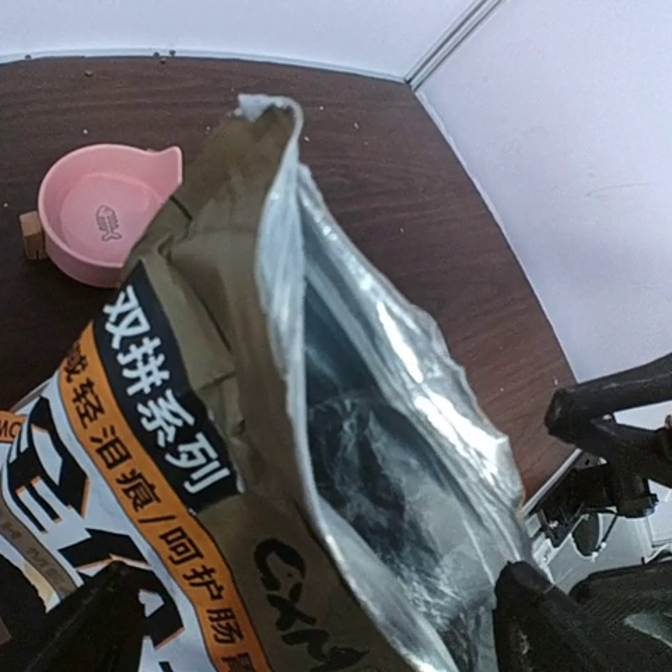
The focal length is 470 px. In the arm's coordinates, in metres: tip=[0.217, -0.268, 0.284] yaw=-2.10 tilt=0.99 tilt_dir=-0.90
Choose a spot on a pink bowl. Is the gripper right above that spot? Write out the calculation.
Pink bowl: pixel (102, 192)
Where the gripper would land: (140, 565)
Gap right in the image ≈ -0.090 m
Gap up in the image ≈ 0.294 m
Image right, in the arm's axes = (cos(yaw), sin(yaw)) = (cos(-2.10), sin(-2.10)) = (-0.505, -0.863)
Image up, in the arm's axes = (-sin(yaw), cos(yaw)) = (0.863, -0.505)
Move = gap right · image right + gap up · image up = -0.090 · (-0.505, -0.863) + 0.294 · (0.863, -0.505) = (0.299, -0.071) m
New position = tip + move = (0.217, -0.268) + (0.299, -0.071) = (0.516, -0.339) m
Distance to move = √(0.299² + (-0.071)²) = 0.307 m
Lined up (within 0.02 m)? 0.307 ≥ 0.02, so no
